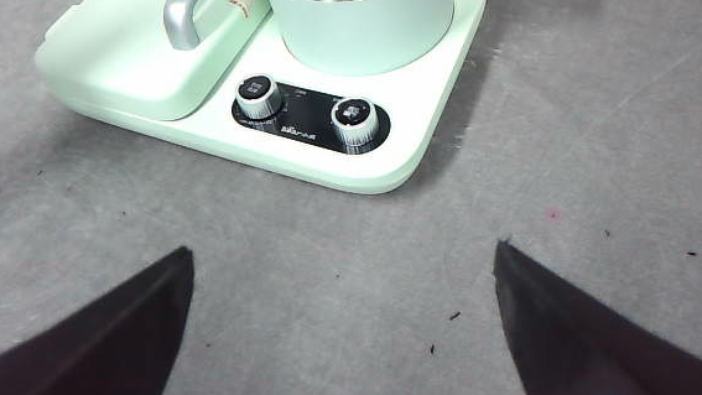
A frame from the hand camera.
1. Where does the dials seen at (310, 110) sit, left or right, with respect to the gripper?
Left.
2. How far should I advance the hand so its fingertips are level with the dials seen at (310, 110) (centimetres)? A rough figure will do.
About 31 cm.
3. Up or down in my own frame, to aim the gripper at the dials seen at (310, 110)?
Down.
